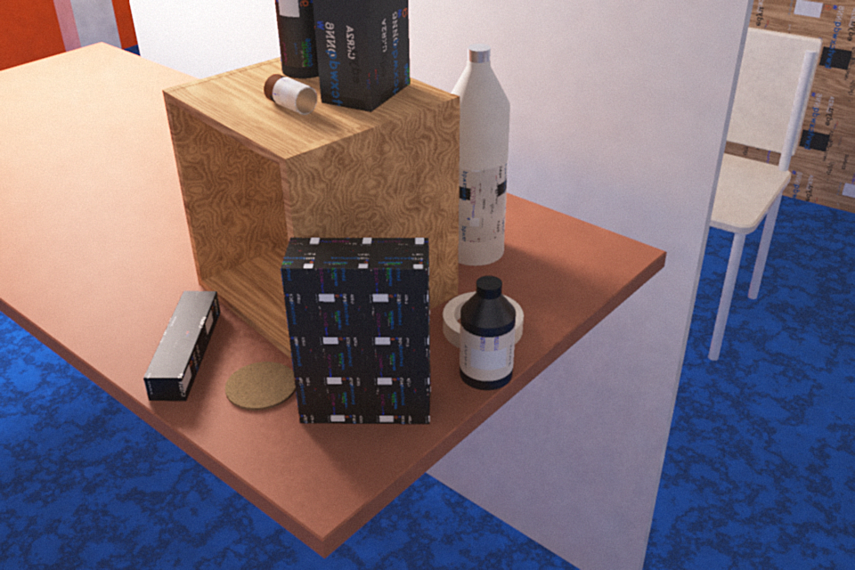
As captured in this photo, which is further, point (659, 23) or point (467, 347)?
point (659, 23)

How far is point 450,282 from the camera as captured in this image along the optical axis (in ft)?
3.905

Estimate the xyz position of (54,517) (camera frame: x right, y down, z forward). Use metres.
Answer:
(-0.899, 0.562, 2.099)

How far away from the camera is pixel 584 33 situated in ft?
4.447

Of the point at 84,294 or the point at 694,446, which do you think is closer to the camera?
the point at 84,294

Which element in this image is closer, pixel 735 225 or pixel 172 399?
pixel 172 399

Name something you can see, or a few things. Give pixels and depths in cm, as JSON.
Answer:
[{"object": "box", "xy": [359, 329], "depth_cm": 92.2}, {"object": "bottle", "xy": [487, 337], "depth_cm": 100.0}]

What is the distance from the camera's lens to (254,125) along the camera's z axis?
98.7 centimetres

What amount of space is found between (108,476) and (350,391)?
1481mm

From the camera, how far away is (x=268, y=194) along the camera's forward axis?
1.244 metres

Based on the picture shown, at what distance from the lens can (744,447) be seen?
2.271m

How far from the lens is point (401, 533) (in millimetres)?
2049

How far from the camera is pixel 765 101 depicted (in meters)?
2.519

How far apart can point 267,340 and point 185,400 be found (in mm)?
142

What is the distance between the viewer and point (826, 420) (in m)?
2.351

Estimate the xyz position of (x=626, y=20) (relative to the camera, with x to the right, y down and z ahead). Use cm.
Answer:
(29.7, -39.6, 129.8)

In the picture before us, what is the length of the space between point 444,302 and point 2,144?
985mm

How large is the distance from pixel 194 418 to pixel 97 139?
861 millimetres
